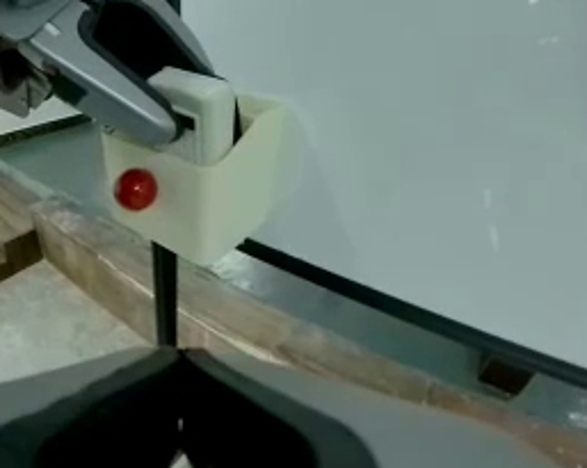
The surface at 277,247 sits 13.1 in from the camera.
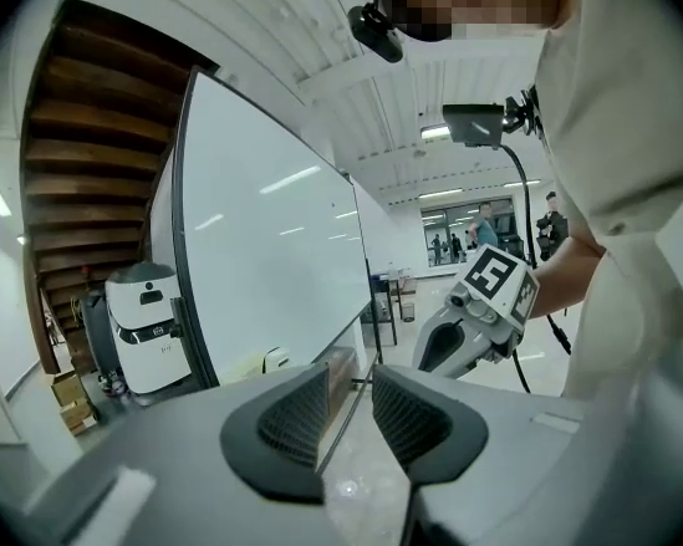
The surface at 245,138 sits 17.4 in from the camera.
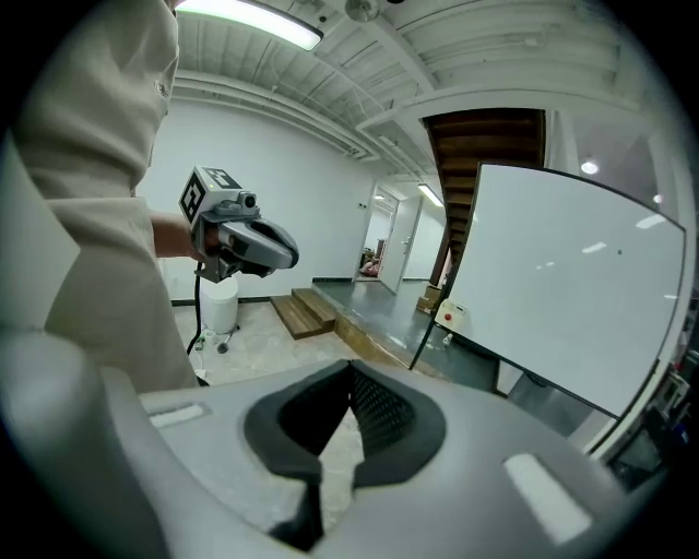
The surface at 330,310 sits 81.8 in from the camera.
